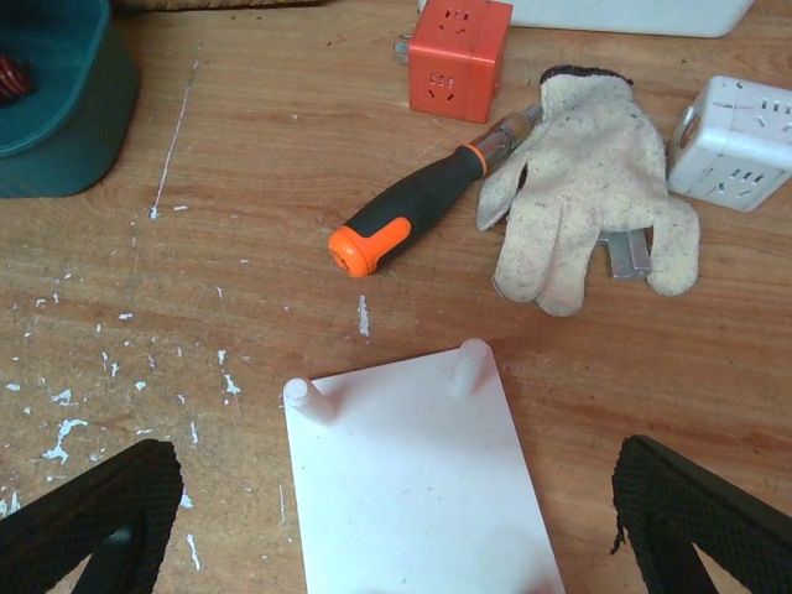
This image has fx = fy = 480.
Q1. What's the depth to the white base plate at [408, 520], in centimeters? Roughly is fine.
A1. 24 centimeters

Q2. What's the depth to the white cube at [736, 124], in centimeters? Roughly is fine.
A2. 28 centimeters

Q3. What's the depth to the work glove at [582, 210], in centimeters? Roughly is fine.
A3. 28 centimeters

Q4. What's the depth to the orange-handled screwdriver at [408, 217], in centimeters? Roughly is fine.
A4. 29 centimeters

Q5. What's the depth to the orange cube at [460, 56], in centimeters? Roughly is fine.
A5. 31 centimeters

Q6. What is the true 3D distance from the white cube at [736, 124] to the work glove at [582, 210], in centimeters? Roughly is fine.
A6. 10 centimeters

